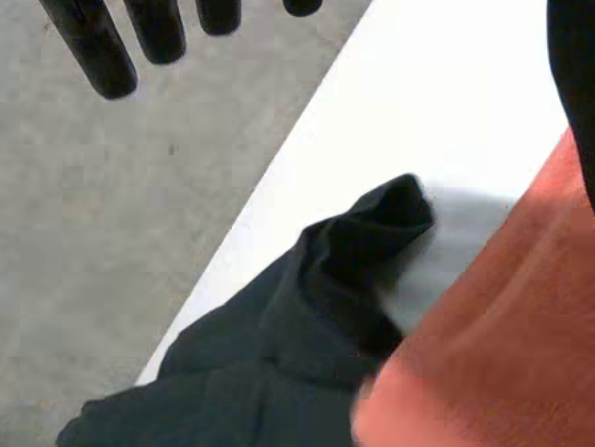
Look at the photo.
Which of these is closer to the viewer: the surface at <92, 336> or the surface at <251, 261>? the surface at <251, 261>
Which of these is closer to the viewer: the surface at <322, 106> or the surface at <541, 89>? the surface at <541, 89>
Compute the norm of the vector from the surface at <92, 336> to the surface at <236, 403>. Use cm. 36.1cm
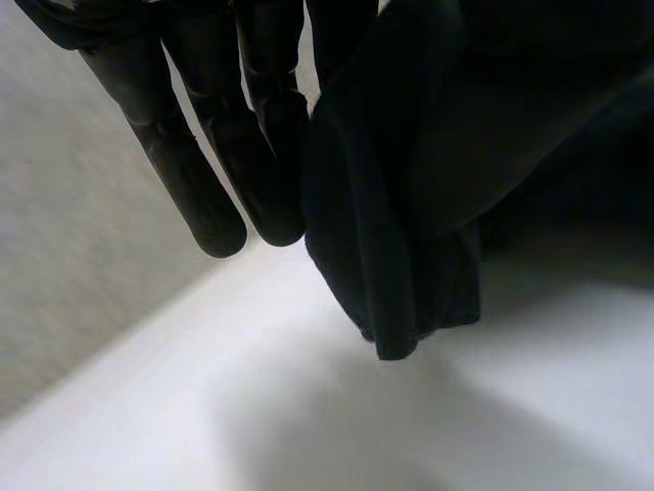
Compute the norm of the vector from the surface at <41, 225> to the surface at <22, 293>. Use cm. 7.7cm
